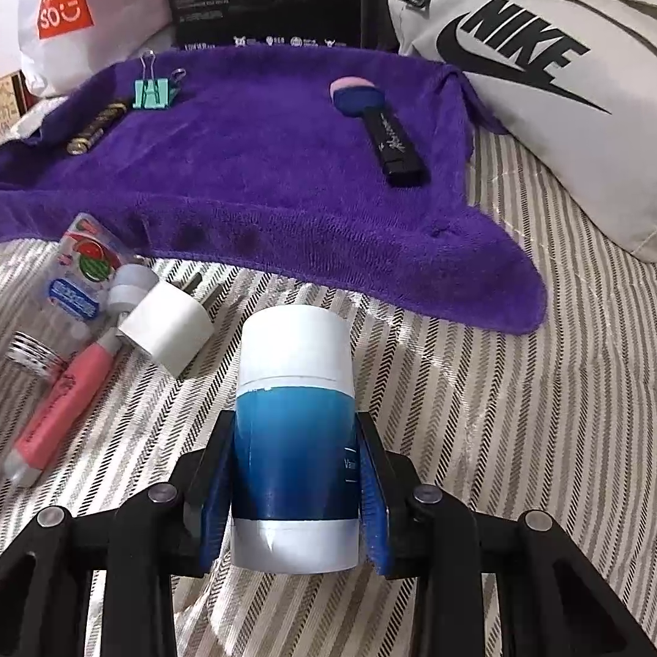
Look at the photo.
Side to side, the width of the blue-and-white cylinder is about 0.032m.
